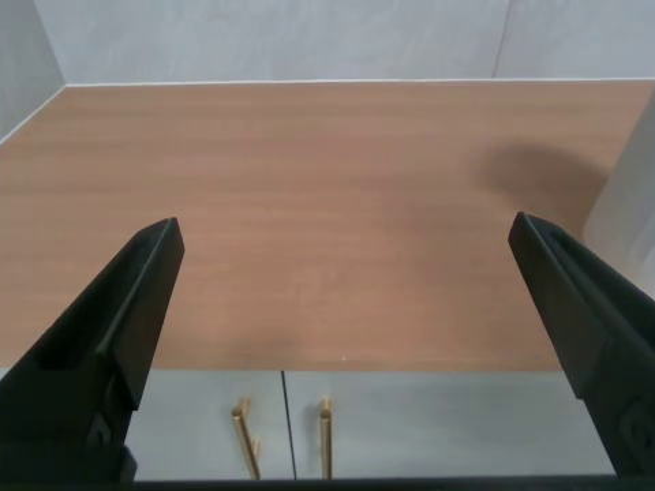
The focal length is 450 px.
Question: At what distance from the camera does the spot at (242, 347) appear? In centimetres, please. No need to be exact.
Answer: 35

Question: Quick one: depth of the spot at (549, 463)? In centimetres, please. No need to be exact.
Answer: 52

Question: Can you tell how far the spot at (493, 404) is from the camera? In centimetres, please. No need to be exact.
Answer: 42

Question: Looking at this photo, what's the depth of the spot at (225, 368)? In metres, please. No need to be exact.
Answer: 0.34

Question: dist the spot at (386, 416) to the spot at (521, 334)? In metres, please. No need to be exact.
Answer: 0.15

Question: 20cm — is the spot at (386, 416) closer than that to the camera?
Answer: No.

